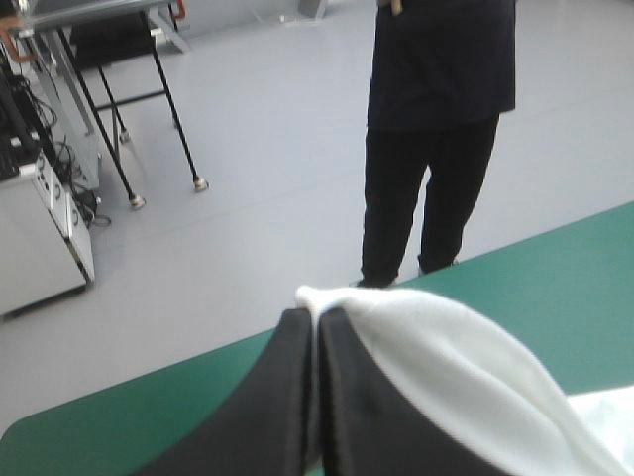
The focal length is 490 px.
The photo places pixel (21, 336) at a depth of 203 cm.
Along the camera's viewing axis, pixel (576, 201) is 218 cm out.
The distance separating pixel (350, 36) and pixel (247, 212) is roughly 265 cm.
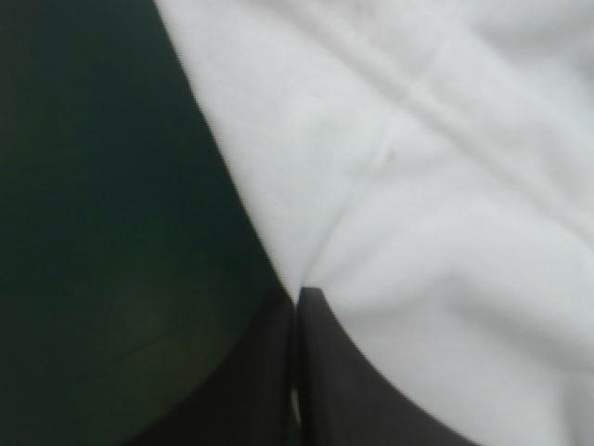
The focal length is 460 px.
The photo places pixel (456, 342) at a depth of 16 cm.
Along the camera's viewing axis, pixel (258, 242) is 15 cm out.
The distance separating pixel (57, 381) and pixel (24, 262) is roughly 4 cm.
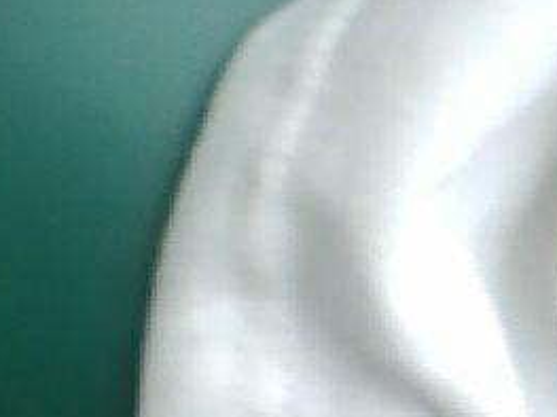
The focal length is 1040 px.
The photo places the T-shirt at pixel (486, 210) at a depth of 12 cm.
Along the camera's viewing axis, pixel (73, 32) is 14 cm out.
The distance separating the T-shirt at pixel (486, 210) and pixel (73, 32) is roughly 6 cm.
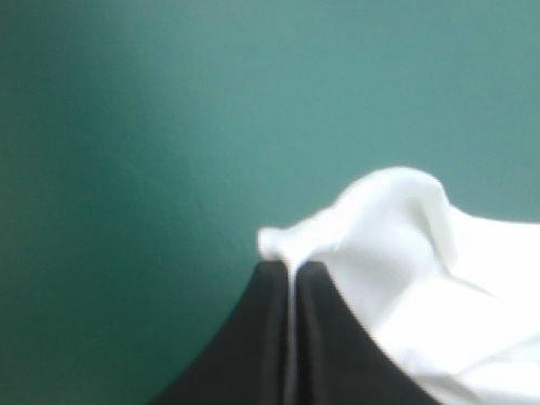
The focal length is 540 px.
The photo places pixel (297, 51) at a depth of 39 cm.
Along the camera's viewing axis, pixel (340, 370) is 8 cm out.
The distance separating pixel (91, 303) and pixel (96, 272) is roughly 2 cm.
